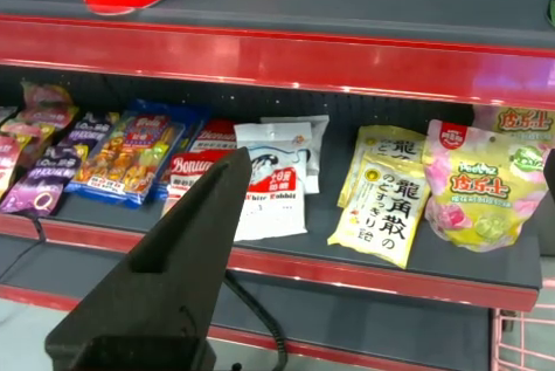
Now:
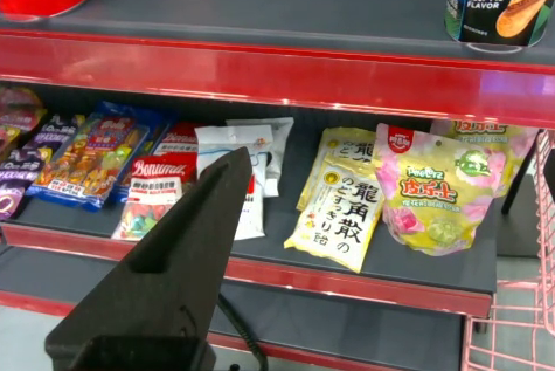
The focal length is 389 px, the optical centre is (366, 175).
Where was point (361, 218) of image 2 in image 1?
[404, 214]
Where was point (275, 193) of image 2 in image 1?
[316, 190]
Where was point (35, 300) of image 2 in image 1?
[62, 298]
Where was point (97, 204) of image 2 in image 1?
[138, 200]
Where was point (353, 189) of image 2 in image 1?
[394, 185]
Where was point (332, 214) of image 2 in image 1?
[375, 211]
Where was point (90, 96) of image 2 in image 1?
[123, 94]
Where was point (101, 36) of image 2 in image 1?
[202, 28]
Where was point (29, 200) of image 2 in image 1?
[68, 197]
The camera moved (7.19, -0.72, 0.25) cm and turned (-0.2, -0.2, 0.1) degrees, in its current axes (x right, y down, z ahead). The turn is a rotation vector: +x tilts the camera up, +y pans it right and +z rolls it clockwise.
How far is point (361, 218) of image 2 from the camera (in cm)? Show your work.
In image 1: (404, 214)
Lens distortion: small
With the camera's turn undone = (404, 214) rotated by (0.2, 0.2, -0.1) degrees = (405, 213)
Shift in x = 405 - 361 = 44 px
Pixels from centre = 405 - 366 = 39 px
Depth = (focal length * move right - pixels from centre * move ahead) / shift = (389 * 7.19 - 39 * 0.25) / 44 = (2796.91 - 9.75) / 44 = 2787.16 / 44 = 63.3 cm
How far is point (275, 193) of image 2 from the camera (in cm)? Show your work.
In image 1: (316, 190)
Lens distortion: small
With the camera's turn undone = (316, 190) rotated by (0.2, 0.2, -0.1) degrees = (317, 189)
Shift in x = 317 - 275 = 42 px
Pixels from centre = 317 - 366 = -49 px
Depth = (focal length * move right - pixels from centre * move ahead) / shift = (389 * 7.19 - (-49) * 0.25) / 42 = (2796.91 - (-12.25)) / 42 = 2809.16 / 42 = 66.9 cm
